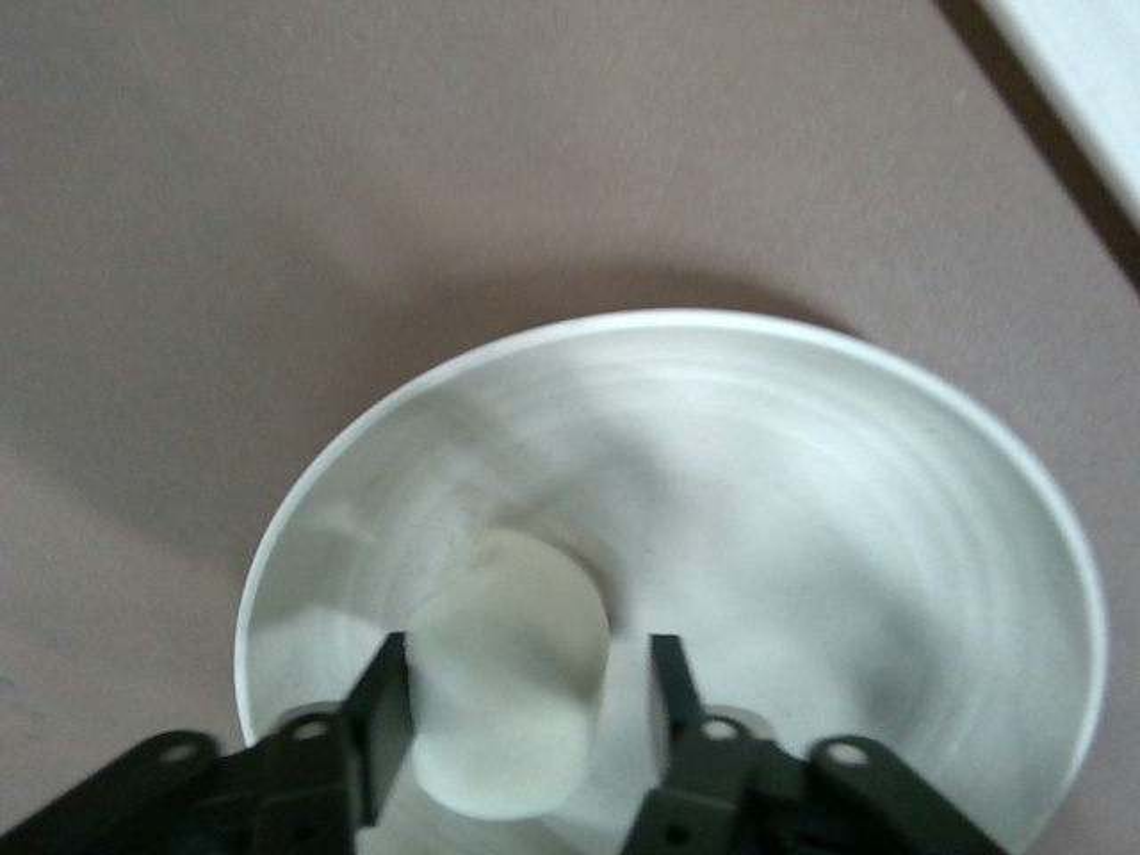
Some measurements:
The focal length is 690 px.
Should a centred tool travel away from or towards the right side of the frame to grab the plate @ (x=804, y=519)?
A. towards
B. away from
A

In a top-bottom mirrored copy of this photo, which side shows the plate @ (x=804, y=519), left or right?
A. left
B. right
B

